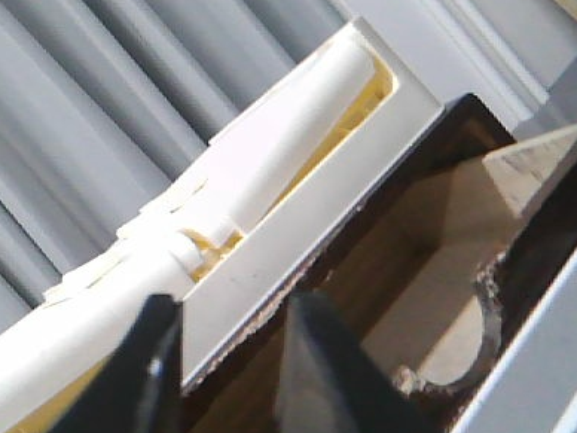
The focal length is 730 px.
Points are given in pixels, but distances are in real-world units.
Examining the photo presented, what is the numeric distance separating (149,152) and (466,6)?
0.56 meters

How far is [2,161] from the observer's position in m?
0.80

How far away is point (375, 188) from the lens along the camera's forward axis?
14.75 inches

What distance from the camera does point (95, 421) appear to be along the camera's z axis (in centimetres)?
7.7

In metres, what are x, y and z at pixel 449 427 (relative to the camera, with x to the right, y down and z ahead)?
(0.048, 0.063, 0.236)

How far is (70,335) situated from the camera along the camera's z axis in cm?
30.5

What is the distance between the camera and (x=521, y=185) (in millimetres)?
408

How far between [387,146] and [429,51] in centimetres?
77.7

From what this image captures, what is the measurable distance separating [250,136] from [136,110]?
1.726ft

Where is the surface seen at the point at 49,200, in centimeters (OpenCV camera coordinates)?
(-27.4, -1.8, 82.7)

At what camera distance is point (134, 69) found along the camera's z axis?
0.89 m

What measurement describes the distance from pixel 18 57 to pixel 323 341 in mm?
805

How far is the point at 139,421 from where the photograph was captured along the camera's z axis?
78 mm

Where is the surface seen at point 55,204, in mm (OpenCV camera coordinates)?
(-267, -13, 829)

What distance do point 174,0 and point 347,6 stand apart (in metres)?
0.26

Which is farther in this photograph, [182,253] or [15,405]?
[182,253]

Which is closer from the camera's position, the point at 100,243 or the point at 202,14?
the point at 100,243

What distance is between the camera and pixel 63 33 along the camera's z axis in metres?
0.87

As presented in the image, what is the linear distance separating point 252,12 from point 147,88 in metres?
0.21

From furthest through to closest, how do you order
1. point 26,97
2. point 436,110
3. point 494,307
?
point 26,97 > point 436,110 > point 494,307

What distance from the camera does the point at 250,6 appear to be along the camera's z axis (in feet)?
3.37

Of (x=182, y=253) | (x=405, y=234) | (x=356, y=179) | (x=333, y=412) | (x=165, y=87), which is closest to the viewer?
(x=333, y=412)

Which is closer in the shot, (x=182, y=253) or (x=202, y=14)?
(x=182, y=253)
